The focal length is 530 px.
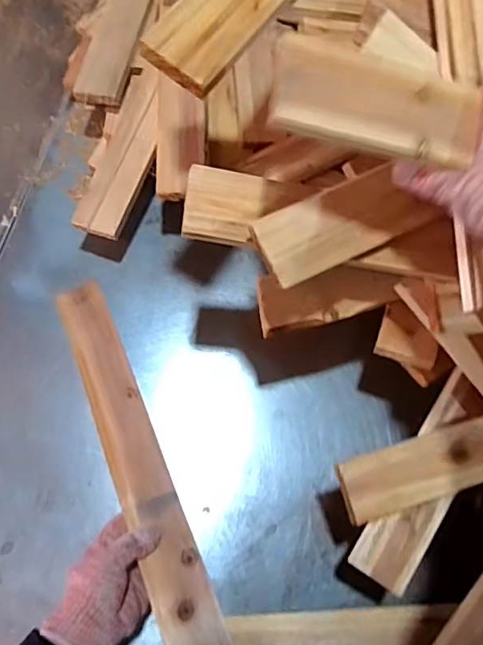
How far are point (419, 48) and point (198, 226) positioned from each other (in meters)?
0.218

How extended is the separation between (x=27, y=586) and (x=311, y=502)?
0.340 m

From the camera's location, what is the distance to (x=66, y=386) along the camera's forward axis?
2.093 feet

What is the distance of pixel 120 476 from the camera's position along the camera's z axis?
53.1 cm

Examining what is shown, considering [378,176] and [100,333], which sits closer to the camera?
[378,176]

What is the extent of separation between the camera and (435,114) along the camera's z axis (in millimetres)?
388

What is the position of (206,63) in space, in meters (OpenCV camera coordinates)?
(-0.027, -0.190, 0.411)

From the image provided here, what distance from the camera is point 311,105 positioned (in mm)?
379

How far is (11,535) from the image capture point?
0.575m

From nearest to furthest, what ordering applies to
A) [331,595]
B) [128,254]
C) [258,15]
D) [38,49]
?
[258,15] → [331,595] → [128,254] → [38,49]

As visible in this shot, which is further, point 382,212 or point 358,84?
point 382,212

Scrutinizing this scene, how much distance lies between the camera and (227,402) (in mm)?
663

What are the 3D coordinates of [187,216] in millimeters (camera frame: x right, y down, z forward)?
(-46, -88, 452)

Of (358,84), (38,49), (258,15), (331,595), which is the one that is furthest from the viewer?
(38,49)

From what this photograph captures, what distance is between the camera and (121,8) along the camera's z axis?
2.390 ft

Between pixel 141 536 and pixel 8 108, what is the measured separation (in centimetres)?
66.5

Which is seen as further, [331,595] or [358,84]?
[331,595]

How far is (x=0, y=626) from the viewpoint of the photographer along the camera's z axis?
532mm

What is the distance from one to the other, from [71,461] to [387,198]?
45.0 cm

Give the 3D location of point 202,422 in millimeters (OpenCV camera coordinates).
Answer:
(-50, 126, 648)

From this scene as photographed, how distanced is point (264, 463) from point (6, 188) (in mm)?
525

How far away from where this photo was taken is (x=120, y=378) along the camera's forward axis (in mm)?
601

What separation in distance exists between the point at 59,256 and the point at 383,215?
1.443 ft
